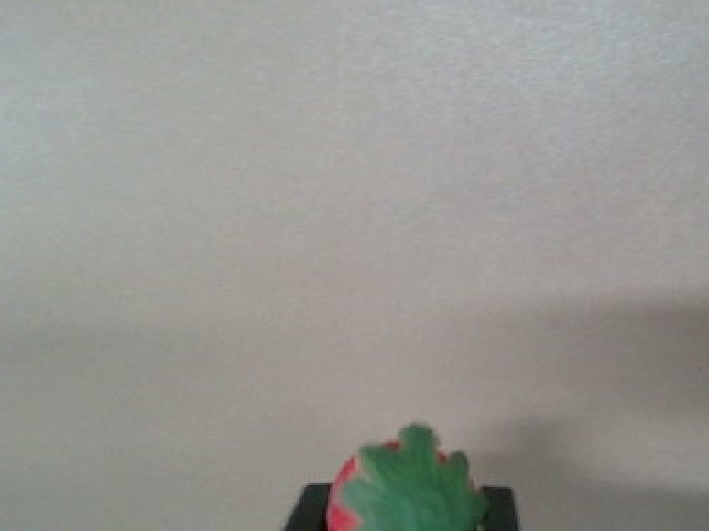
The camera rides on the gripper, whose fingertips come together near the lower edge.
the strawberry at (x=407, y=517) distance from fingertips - 3.1 cm
